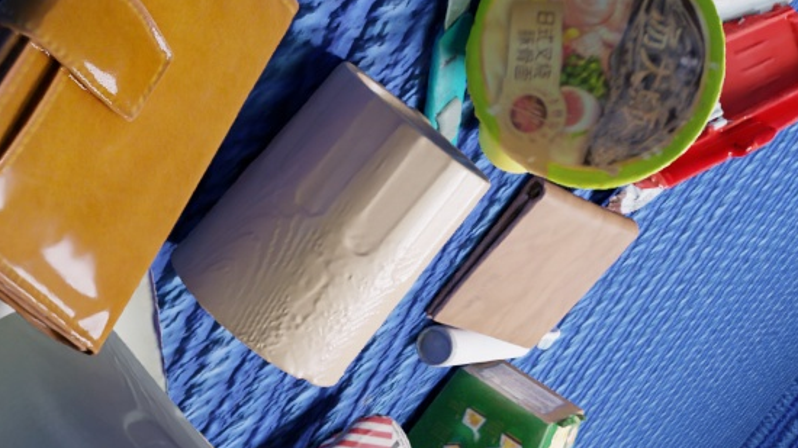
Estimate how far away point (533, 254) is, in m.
0.823
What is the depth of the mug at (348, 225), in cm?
55.3
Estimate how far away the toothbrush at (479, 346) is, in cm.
92.7
